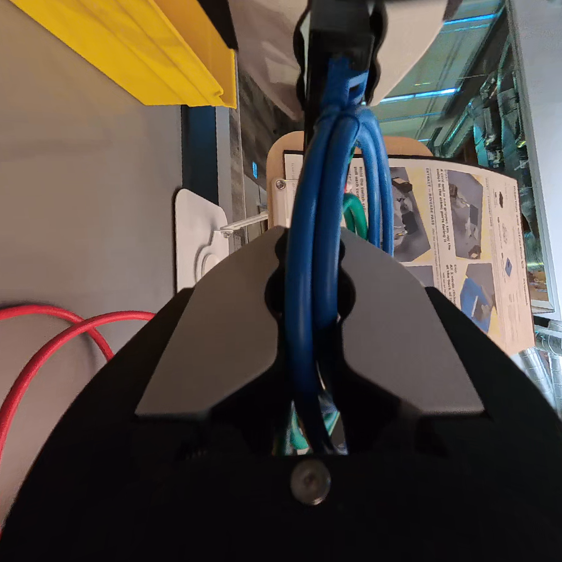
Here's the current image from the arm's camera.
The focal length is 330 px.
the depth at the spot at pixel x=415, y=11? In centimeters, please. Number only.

10.4

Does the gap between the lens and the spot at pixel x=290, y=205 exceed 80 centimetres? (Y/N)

N

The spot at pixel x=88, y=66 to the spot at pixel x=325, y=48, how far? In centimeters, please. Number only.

28.0

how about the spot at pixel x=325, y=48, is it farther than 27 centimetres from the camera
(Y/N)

N

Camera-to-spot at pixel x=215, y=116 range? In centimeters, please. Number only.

55.9

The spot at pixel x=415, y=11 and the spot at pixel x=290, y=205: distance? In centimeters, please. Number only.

28.7

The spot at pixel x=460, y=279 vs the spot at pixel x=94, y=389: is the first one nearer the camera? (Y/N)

N

